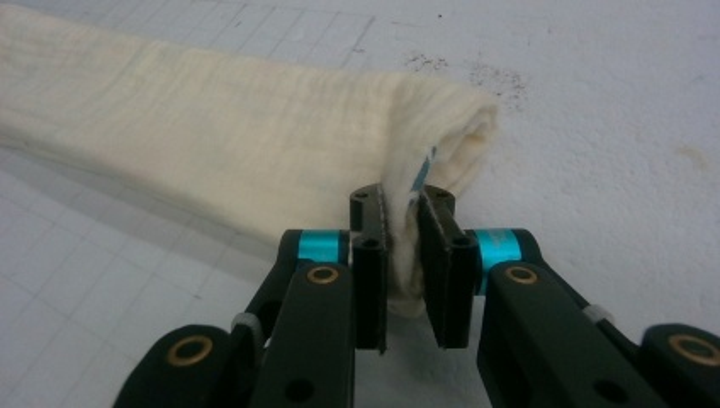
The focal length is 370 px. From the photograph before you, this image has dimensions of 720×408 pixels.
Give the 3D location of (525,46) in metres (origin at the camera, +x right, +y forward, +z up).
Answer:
(0.066, 0.145, 0.062)

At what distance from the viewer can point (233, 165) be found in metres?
0.129

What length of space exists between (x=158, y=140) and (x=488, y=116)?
0.125 metres

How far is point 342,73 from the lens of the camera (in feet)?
0.461

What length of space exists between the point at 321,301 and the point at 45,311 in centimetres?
12.2

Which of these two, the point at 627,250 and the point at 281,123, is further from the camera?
the point at 281,123

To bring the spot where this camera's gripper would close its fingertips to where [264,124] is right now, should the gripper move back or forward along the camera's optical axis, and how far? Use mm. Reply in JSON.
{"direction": "forward", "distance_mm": 27}

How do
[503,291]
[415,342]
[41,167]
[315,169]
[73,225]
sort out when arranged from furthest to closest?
[41,167] → [73,225] → [315,169] → [415,342] → [503,291]

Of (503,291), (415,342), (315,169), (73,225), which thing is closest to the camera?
(503,291)

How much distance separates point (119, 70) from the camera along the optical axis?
0.175 m

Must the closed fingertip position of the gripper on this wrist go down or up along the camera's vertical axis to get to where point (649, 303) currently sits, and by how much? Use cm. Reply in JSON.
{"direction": "down", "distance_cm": 1.9}

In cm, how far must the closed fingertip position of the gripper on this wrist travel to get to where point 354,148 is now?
2.8

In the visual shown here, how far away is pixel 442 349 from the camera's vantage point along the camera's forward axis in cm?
9.5

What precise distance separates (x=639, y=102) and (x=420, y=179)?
8.6cm

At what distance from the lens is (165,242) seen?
13.0 cm

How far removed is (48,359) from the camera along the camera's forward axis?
0.116 meters

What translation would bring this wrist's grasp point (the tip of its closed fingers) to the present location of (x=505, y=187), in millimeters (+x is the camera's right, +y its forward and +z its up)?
(37, 3, 11)

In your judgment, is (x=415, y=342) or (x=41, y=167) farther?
(x=41, y=167)

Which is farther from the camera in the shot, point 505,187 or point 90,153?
point 90,153

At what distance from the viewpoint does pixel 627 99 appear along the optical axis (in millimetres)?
124

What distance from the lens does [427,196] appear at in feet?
0.305

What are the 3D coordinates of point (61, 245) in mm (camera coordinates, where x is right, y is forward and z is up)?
(-113, 139, -16)

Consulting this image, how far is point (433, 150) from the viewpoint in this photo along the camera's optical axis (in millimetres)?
99

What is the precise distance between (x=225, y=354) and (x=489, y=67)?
0.448 feet

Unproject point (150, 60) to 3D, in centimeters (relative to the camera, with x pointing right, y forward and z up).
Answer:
(-9.9, 17.4, 6.8)

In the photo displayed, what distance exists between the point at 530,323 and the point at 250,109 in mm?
127

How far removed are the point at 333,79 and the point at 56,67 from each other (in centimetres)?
14.9
